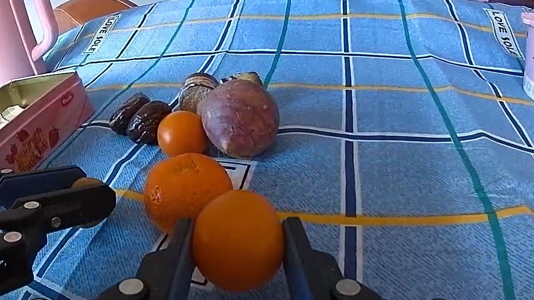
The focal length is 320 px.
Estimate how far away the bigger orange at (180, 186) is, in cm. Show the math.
Real span ≈ 4.4 cm
Edge pixels: (147, 214), (214, 160)
Apparent span = √((214 − 147)² + (214 − 160)²) = 86 px
Distance from the camera = focal length × real span / apparent span = 320 × 4.4 / 86 = 16.4 cm
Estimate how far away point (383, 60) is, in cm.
30.8
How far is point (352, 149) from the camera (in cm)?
19.8
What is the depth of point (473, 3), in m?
0.329
